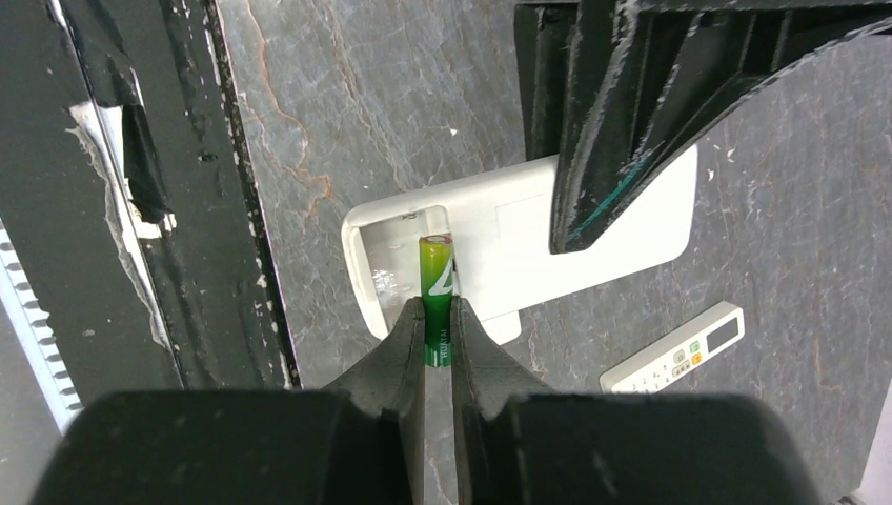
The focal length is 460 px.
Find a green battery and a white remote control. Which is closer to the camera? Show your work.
Green battery: pixel (434, 246), depth ~ 12.9 cm
White remote control: pixel (680, 352), depth ~ 40.1 cm
Comparison: 12.9 < 40.1
Closer to the camera: green battery
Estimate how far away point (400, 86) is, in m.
0.27
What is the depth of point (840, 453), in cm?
59.8
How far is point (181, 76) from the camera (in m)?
0.23
